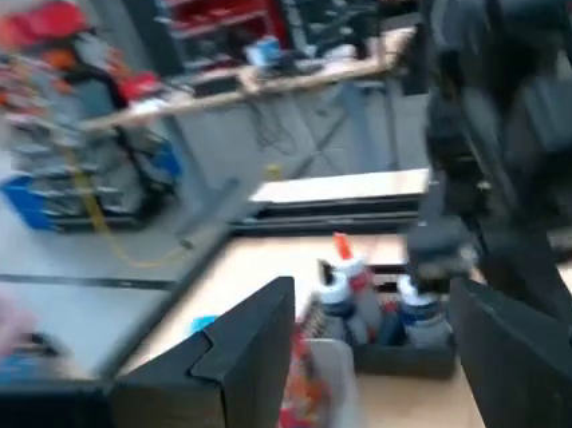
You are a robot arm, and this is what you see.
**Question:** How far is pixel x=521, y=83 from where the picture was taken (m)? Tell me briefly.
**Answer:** Approximately 0.231 metres.

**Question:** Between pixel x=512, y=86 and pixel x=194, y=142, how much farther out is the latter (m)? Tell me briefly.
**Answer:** Depth difference is 3.990 metres.

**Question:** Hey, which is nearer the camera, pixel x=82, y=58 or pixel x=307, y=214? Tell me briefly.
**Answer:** Pixel x=307, y=214 is the nearer one.

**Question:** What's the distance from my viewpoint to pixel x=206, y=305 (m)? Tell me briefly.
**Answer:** 0.583 metres or so.

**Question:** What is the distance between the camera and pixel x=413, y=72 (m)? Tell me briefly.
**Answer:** Around 1.888 metres.

